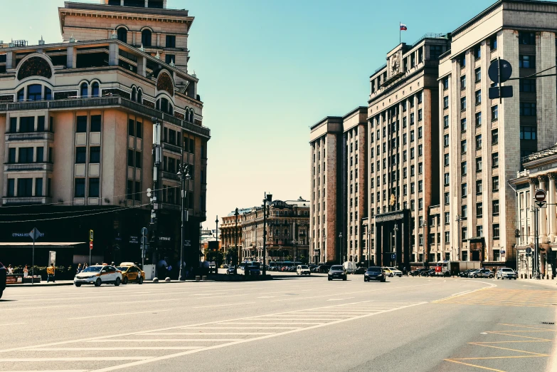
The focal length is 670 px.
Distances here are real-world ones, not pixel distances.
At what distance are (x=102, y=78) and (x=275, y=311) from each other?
53.9 metres

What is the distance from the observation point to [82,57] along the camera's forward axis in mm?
71938

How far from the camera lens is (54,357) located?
10.7m

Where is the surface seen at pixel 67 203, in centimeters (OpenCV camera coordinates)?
(-2193, 181, 6906)

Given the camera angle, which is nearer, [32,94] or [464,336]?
[464,336]

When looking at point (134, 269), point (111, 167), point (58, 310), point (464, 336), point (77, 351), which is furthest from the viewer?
point (111, 167)

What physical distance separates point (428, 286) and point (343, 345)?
3829 centimetres

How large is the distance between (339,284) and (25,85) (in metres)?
42.3

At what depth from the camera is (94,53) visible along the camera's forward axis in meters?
71.2

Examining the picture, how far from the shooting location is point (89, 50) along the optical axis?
7056cm

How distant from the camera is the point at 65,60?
2849 inches

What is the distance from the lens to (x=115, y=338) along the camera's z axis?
13.2m

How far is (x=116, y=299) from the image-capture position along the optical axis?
26.9 m

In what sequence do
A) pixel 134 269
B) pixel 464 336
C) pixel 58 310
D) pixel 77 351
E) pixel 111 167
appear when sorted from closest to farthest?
pixel 77 351 < pixel 464 336 < pixel 58 310 < pixel 134 269 < pixel 111 167

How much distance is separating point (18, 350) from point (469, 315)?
46.6ft

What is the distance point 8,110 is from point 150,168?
52.7ft

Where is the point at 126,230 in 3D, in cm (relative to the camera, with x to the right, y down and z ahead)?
(-1580, 464, 6938)

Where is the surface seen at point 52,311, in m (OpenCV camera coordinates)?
(-6.75, 3.74, 19.84)

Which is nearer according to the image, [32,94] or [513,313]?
[513,313]

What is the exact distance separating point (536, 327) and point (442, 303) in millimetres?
10159

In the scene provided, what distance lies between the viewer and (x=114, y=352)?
11.3 m

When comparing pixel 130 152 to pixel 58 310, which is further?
pixel 130 152

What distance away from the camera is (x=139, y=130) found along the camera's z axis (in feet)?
241
